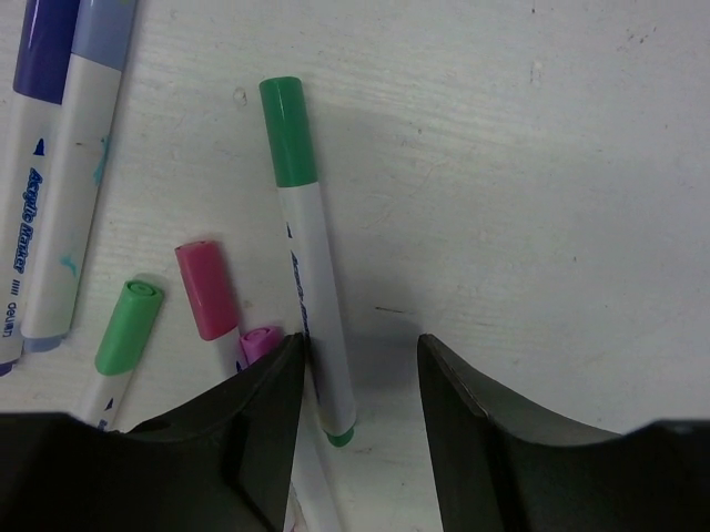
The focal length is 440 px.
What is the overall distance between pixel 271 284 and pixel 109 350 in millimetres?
57

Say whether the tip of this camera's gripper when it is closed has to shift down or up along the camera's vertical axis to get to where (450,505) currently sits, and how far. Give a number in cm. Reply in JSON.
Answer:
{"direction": "down", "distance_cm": 3.4}

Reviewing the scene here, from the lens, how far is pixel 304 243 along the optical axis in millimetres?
138

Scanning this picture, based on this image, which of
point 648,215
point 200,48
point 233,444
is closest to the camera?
point 233,444

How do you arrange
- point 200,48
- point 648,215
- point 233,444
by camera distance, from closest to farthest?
point 233,444 → point 200,48 → point 648,215

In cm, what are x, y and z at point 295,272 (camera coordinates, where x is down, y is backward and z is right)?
(0.0, -14.3, -2.2)

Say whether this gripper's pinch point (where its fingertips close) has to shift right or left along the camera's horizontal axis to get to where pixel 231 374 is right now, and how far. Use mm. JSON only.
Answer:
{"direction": "left", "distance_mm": 44}

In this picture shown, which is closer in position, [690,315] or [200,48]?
[200,48]

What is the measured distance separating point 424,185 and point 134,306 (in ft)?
0.33

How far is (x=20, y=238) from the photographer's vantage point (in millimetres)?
131

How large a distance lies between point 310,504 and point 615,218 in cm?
15.8

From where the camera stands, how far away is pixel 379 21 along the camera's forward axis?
0.13m

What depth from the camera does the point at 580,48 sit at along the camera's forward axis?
132 millimetres

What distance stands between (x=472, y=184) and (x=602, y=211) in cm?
4.7

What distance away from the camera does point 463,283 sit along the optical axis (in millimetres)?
152

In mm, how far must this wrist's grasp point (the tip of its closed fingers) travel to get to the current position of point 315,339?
16

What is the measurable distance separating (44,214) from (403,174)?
11.0cm

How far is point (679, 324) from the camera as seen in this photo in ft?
0.53

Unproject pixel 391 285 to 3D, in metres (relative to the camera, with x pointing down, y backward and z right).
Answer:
(0.004, -0.150, 0.009)

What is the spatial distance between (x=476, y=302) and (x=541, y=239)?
3.1 cm

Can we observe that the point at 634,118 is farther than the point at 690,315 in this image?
No

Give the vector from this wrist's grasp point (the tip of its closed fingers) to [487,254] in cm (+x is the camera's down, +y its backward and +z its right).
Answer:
(-2.4, 0.0, 4.4)

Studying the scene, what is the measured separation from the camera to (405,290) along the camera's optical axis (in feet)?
0.50

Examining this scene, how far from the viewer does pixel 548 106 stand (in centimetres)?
13.7

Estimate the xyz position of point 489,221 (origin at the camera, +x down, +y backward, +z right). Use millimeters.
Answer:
(-17, -146, 42)

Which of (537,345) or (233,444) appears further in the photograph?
(537,345)

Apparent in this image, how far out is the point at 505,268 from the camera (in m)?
0.15
